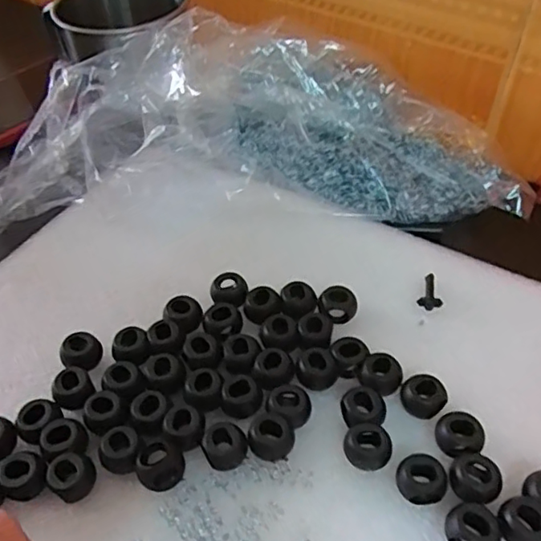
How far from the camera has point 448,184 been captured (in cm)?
32.5

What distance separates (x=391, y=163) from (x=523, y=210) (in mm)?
76

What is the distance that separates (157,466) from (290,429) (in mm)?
52

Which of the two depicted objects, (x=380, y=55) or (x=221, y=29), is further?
(x=380, y=55)

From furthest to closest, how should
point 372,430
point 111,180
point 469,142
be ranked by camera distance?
point 469,142, point 111,180, point 372,430

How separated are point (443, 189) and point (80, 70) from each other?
20.6 cm

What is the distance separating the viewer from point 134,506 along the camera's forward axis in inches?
8.12

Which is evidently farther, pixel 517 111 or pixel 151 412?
pixel 517 111

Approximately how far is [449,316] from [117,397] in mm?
153

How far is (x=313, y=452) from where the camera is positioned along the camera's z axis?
220 mm

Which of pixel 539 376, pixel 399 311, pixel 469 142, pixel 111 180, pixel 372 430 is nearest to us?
pixel 372 430

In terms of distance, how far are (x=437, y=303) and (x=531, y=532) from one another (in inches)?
4.12

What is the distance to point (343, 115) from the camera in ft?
1.085

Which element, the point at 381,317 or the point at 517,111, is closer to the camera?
the point at 381,317

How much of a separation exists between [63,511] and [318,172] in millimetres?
219

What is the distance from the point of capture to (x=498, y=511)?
0.199m

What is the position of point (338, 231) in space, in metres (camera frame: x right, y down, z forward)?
(0.036, -0.021, 0.303)

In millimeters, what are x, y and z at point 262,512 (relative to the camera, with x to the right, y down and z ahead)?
(-3, 88, 204)

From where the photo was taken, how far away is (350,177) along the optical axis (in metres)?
0.331

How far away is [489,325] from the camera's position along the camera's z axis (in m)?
0.263

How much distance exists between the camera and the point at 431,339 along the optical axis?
25.9 cm

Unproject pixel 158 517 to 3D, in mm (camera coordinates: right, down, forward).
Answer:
(-40, 89, 202)

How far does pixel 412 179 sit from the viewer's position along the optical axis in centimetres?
32.8
